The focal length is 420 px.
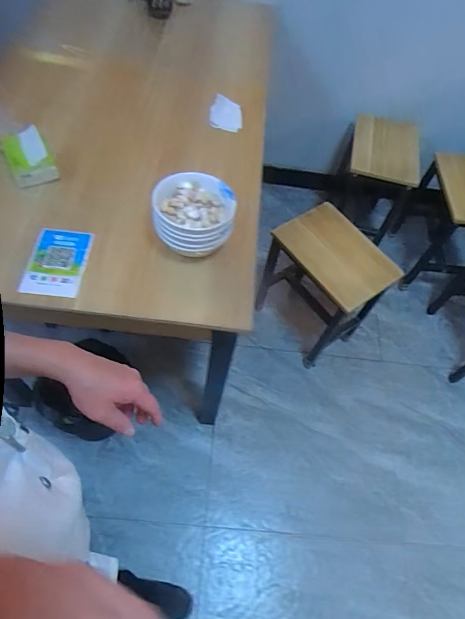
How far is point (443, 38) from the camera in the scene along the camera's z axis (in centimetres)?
144.2

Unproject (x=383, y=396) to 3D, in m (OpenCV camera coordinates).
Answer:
(0.533, 0.309, 1.476)

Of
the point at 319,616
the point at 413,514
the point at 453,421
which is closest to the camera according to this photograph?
the point at 319,616

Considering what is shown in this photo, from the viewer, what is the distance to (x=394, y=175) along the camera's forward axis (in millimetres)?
1438

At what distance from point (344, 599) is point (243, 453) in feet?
1.57

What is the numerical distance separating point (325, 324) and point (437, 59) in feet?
3.36

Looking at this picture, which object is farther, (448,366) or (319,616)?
(448,366)

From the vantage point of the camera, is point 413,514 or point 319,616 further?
point 413,514

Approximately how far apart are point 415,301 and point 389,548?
88.0 centimetres

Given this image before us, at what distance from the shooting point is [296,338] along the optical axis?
4.968ft

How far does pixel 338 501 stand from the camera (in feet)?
4.15

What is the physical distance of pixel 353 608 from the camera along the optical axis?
3.741 ft

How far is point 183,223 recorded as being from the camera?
0.74 metres

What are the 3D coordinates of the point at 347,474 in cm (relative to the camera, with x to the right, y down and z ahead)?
(36.4, 52.4, 132.1)

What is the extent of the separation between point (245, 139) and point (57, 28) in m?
0.81

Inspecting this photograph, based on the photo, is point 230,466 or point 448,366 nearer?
point 230,466

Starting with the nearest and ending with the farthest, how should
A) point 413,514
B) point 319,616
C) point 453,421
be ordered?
1. point 319,616
2. point 413,514
3. point 453,421

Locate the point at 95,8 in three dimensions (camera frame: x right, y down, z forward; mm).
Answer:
(-405, -889, 1267)

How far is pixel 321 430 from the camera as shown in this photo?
4.564 ft

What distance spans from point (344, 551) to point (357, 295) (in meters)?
0.74

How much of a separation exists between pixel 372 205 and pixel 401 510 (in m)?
1.24

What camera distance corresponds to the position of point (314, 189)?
1.91 m

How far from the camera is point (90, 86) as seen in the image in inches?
57.51
